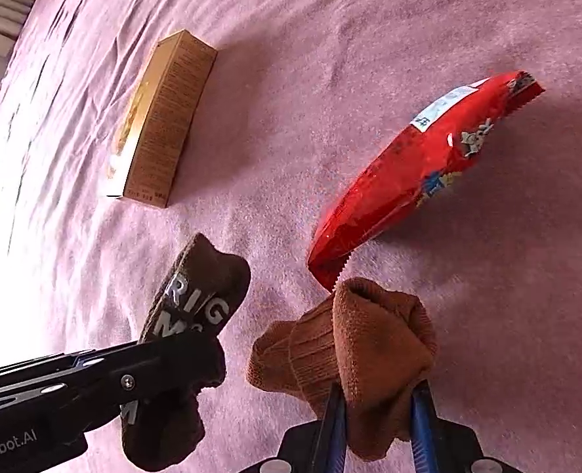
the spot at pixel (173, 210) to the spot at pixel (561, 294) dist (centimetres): 23.4
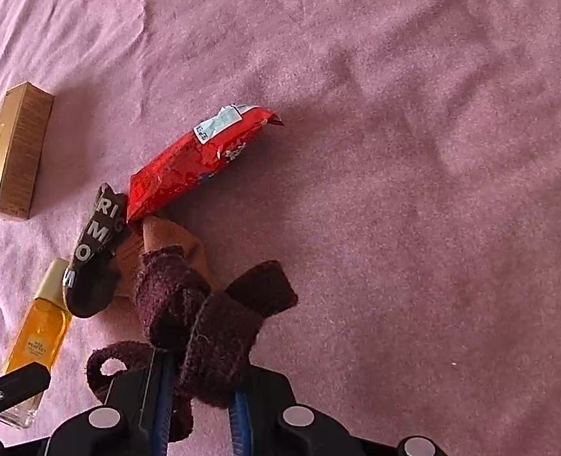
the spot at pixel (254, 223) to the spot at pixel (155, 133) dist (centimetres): 10.3
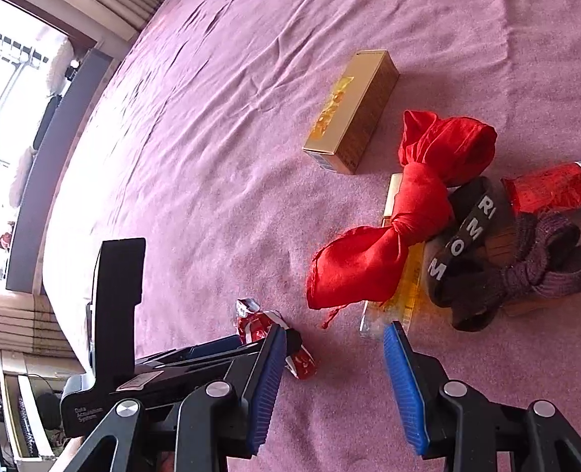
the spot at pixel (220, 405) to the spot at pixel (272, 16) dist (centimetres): 57.6
